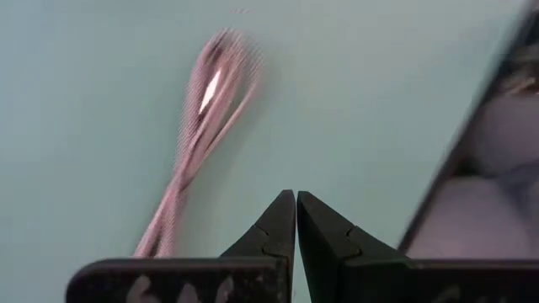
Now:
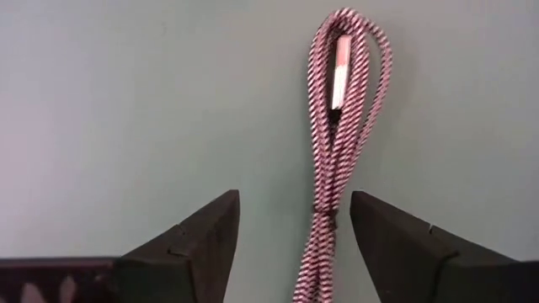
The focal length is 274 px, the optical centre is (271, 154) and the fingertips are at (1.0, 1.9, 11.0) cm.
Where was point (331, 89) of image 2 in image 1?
[201, 100]
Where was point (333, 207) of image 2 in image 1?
[183, 180]
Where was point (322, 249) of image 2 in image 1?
[171, 212]
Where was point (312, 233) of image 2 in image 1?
[162, 202]
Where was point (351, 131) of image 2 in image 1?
[210, 128]
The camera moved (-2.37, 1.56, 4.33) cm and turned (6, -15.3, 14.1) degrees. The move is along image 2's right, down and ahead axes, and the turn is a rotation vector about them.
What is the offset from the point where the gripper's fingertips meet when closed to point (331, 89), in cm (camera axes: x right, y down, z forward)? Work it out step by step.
Same point in image 1: (201, 100)
Lens distortion: small
With the camera's turn undone = (201, 100) rotated by (-6, 15.3, -14.1) degrees = (268, 140)
Disparity in x = 268 - 331 = -63 px
Pixels from centre = 268 - 271 = -3 px
Depth = (focal length * move right - pixels from centre * move ahead) / disparity = (274 * (-2.37) - (-3) * 4.33) / (-63) = (-649.38 - (-12.99)) / (-63) = -636.39 / (-63) = 10.1 cm
Right of the camera = (x - centre x) * depth / focal length = (331 - 271) * 10.1 / 274 = 2.2 cm
Down from the camera = (y - centre y) * depth / focal length = (89 - 154) * 10.1 / 274 = -2.4 cm
From the fingertips = (right, down, depth) - fingertips = (2.2, -2.4, 10.1) - (1.0, 1.9, 11.0) = (1.2, -4.3, -0.9) cm
Between the fingers? no
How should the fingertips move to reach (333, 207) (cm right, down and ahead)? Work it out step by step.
Same point in image 1: (183, 180)
Lens distortion: small
With the camera's turn undone = (183, 180) rotated by (-6, 15.3, -14.1) degrees = (270, 219)
Disparity in x = 270 - 333 = -63 px
Pixels from centre = 270 - 271 = -1 px
Depth = (focal length * move right - pixels from centre * move ahead) / disparity = (274 * (-2.37) - (-1) * 4.33) / (-63) = (-649.38 - (-4.33)) / (-63) = -645.05 / (-63) = 10.2 cm
Right of the camera = (x - centre x) * depth / focal length = (333 - 271) * 10.2 / 274 = 2.3 cm
Down from the camera = (y - centre y) * depth / focal length = (207 - 154) * 10.2 / 274 = 2.0 cm
From the fingertips = (right, down, depth) - fingertips = (2.3, 2.0, 10.2) - (1.0, 1.9, 11.0) = (1.3, 0.1, -0.8) cm
Between the fingers? yes
